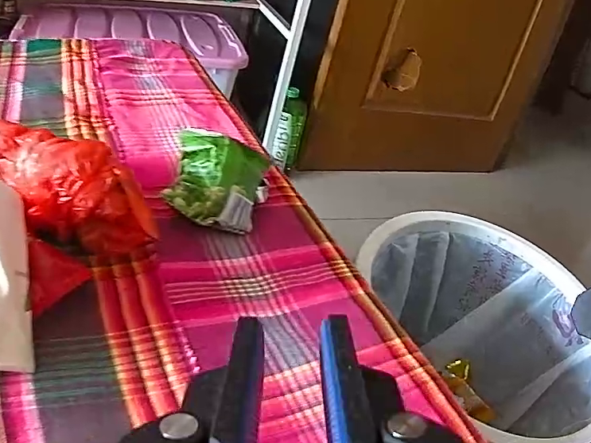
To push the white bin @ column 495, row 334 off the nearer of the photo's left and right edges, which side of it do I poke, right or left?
left
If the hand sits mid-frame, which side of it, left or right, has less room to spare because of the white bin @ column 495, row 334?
right
